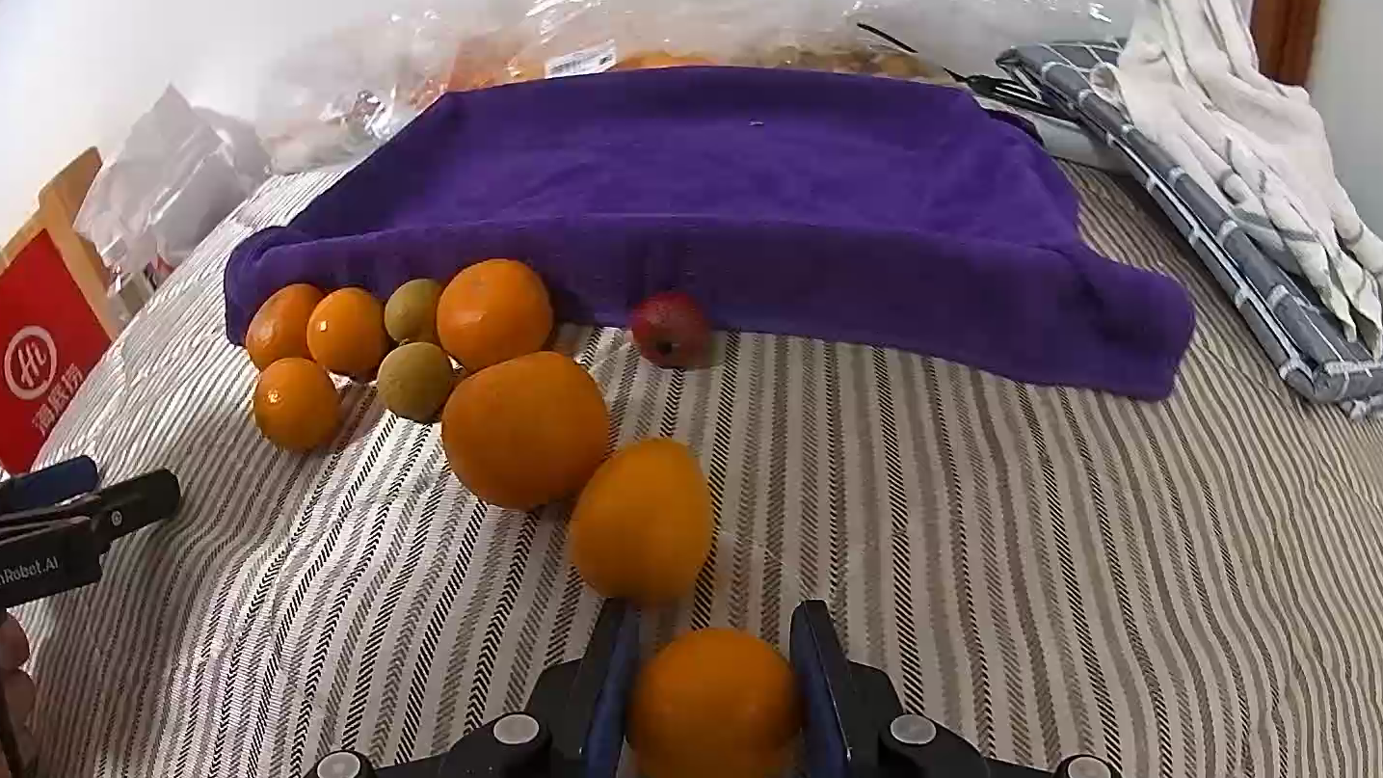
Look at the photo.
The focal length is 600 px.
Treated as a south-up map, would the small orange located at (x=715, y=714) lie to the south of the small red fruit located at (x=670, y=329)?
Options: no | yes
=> no
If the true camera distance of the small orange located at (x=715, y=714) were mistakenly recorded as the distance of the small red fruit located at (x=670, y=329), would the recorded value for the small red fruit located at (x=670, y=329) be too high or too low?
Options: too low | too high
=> too low
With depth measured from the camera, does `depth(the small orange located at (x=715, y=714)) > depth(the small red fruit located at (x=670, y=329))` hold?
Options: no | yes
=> no
